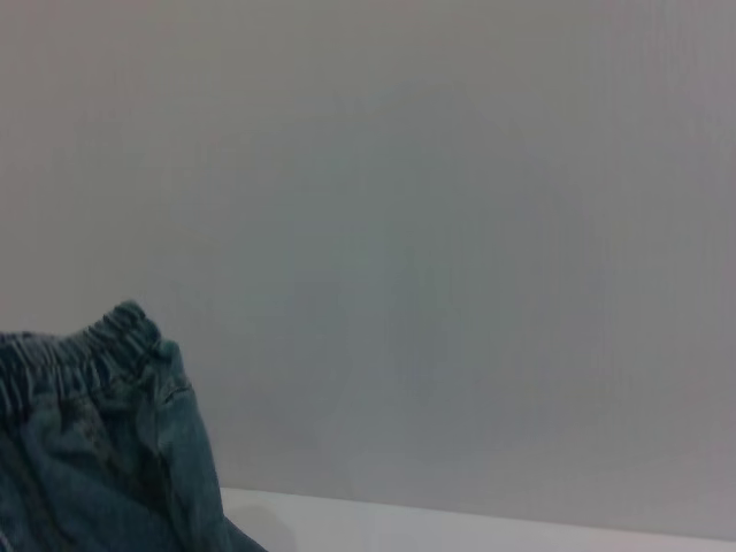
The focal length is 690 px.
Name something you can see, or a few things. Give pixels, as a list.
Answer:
- waist (81, 358)

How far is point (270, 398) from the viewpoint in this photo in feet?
1.699

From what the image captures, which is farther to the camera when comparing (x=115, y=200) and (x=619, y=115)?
(x=115, y=200)

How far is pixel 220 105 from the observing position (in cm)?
47.8

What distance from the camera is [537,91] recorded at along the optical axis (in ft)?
1.303

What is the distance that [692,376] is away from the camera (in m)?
0.399

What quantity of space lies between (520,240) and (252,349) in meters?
0.215

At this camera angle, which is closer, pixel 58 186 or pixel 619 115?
pixel 619 115

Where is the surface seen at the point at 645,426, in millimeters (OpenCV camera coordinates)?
(160, 88, 416)

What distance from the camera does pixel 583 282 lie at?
411 millimetres

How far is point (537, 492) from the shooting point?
453 mm

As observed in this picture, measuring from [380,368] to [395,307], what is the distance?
46mm

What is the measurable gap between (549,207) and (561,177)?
19 mm

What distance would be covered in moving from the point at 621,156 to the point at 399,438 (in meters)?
0.236

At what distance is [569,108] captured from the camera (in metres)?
0.393

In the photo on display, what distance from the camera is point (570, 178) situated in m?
0.400

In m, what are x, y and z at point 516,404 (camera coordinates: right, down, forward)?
(0.090, 0.081, 0.445)
